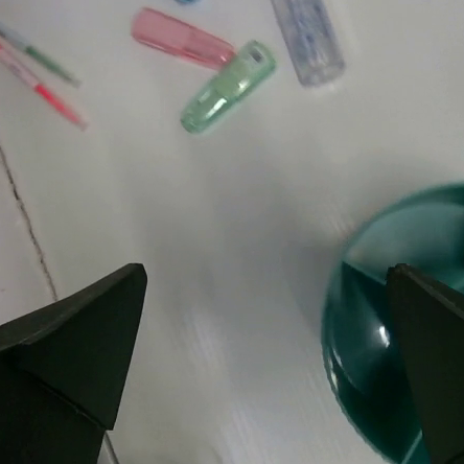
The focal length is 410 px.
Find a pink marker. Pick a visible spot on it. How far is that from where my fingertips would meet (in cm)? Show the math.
Where the fingertips would meet: at (264, 278), depth ≈ 14.9 cm
Pink marker: at (156, 29), depth ≈ 32.0 cm
Ahead = object depth - fingertip depth = 32.0 - 14.9 = 17.1 cm
Right of the fingertips ≈ -8.8 cm
Down from the fingertips ≈ -16.9 cm
Straight-line distance = √(ahead² + right² + down²) = √(17.1² + (-8.8)² + (-16.9)²) = 25.6 cm
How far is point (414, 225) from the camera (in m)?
0.263
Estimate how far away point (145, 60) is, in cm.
32.6
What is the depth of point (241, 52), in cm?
30.8
